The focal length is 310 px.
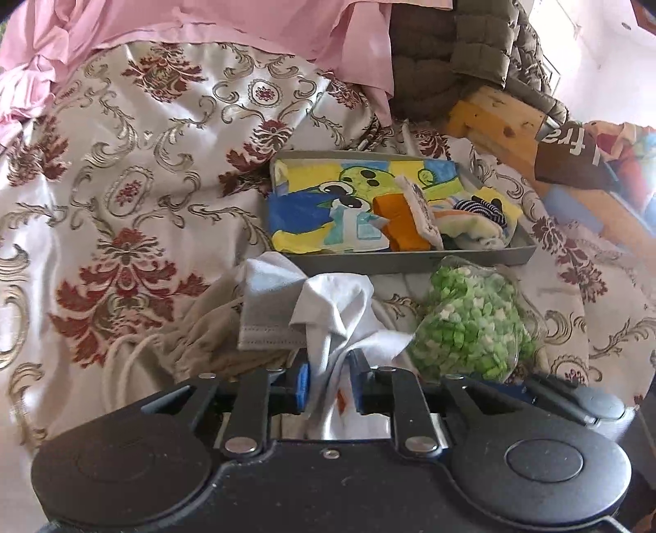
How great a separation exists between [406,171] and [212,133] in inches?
12.93

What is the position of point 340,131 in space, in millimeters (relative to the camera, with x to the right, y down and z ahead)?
(16, -280, 519)

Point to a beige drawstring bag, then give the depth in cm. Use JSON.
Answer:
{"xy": [197, 340], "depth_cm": 17.8}

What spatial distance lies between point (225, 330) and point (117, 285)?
13.1 cm

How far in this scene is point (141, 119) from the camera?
1.106 ft

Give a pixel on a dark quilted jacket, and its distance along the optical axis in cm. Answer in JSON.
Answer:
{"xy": [451, 49], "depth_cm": 55.1}

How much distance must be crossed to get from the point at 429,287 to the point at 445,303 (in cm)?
6.7

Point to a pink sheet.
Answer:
(204, 24)

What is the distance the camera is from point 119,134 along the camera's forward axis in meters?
0.31

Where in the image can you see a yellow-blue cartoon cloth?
(328, 204)

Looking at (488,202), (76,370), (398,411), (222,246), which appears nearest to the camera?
(398,411)

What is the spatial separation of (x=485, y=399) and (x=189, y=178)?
15.33 inches

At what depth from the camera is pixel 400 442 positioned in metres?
0.06

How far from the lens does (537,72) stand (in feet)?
1.93

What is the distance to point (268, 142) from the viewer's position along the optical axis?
42.5 centimetres

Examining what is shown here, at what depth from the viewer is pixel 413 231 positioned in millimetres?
352

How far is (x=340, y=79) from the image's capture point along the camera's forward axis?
605 mm

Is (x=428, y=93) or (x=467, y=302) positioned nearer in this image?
(x=467, y=302)

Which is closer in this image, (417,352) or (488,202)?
(417,352)

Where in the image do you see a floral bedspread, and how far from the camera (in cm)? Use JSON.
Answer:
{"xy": [122, 184], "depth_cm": 30.4}

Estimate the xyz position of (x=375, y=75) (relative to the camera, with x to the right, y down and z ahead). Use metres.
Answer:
(0.103, -0.486, 0.594)

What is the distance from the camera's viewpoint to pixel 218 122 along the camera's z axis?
1.331ft

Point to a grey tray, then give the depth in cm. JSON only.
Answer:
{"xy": [410, 262], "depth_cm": 31.8}
